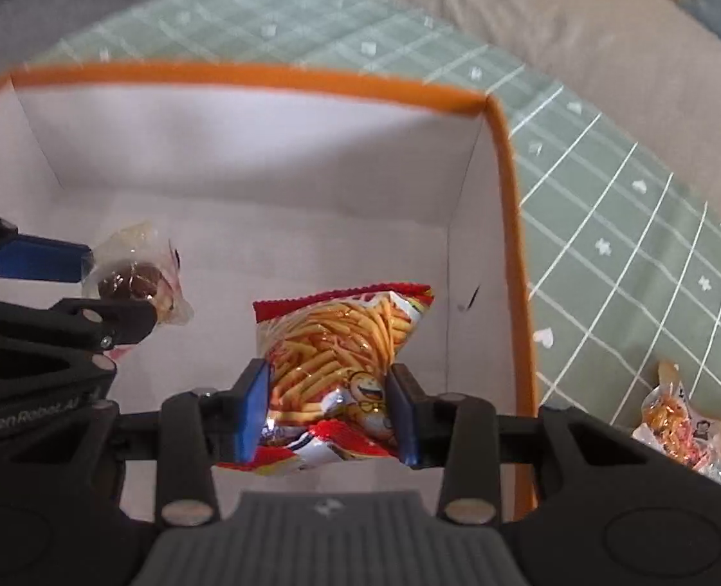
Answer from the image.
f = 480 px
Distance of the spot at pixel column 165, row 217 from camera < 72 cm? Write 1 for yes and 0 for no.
1
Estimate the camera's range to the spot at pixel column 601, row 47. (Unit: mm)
481 mm
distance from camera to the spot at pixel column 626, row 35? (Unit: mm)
505 mm
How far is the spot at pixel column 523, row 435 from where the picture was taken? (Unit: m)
0.089 m
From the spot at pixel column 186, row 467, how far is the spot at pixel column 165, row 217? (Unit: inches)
10.7 in
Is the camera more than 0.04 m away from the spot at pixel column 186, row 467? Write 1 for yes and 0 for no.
1
